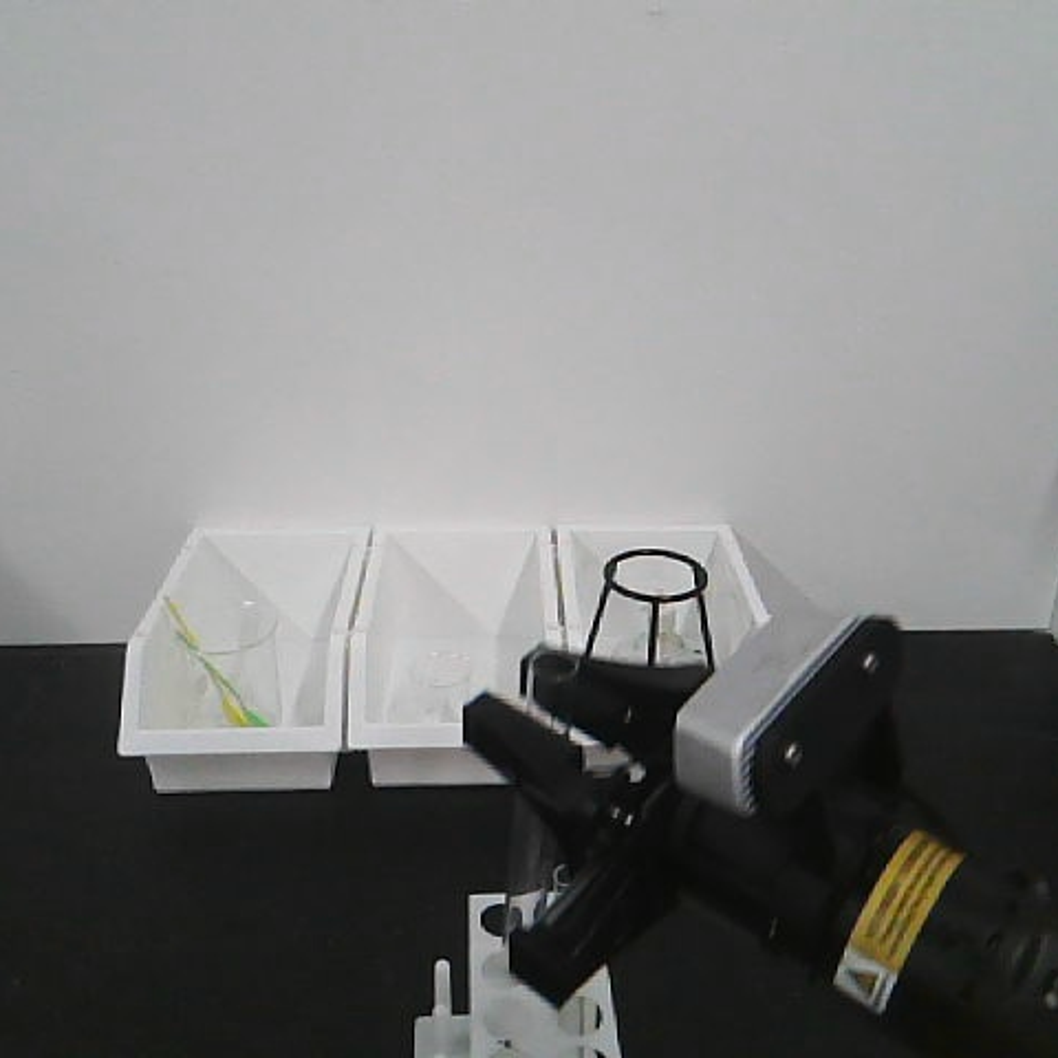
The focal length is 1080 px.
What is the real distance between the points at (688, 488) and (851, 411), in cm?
15.1
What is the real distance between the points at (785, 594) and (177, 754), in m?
0.54
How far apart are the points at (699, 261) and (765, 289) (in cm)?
6.0
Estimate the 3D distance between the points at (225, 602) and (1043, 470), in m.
0.73
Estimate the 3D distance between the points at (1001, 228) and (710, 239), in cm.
23.3
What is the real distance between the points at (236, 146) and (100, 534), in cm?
35.7
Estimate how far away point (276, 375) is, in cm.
89.2
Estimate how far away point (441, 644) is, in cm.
98.3
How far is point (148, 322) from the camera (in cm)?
87.5
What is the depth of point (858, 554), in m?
0.98
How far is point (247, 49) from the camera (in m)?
0.80
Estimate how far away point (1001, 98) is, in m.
0.83
